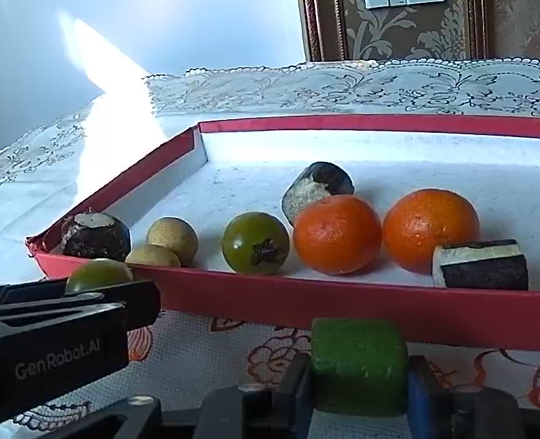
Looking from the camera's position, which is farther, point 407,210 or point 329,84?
point 329,84

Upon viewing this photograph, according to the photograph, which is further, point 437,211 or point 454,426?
point 437,211

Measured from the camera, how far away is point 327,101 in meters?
0.535

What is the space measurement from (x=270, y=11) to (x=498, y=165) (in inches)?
28.05

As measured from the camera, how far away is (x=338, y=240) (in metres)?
0.230

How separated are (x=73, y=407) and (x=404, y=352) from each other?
0.500 ft

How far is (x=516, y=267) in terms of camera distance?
180 mm

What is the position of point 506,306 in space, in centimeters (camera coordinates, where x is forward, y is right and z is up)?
(16.9, 8.4, -3.1)

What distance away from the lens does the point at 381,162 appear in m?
0.357

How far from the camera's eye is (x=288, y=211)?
0.914 ft

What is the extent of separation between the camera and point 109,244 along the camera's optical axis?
10.78 inches

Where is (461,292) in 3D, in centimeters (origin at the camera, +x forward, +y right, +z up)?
(17.2, 6.7, -2.6)

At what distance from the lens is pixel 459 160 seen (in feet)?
1.095

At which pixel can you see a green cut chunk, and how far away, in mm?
(357, 366), 127 mm

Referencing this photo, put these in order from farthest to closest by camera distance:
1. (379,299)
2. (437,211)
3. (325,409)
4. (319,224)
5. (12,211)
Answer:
(12,211)
(319,224)
(437,211)
(379,299)
(325,409)

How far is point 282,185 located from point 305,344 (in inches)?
6.43

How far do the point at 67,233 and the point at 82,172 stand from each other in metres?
0.227

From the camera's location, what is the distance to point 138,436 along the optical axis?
76mm
